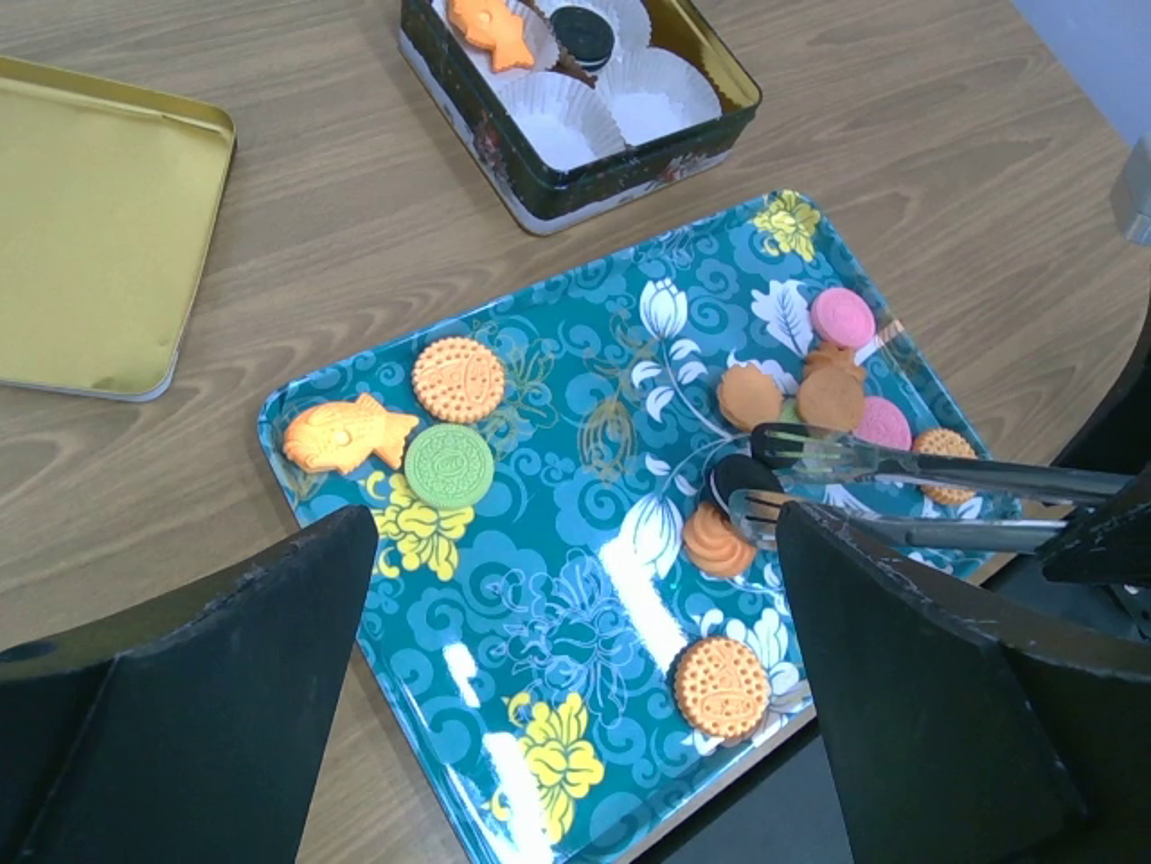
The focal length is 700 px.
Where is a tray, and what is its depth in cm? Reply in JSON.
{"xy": [529, 620], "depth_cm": 33.9}
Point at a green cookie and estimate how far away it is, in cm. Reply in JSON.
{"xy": [450, 467], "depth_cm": 34.7}
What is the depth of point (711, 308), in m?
0.429
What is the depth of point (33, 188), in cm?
34.9
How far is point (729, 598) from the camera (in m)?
0.369
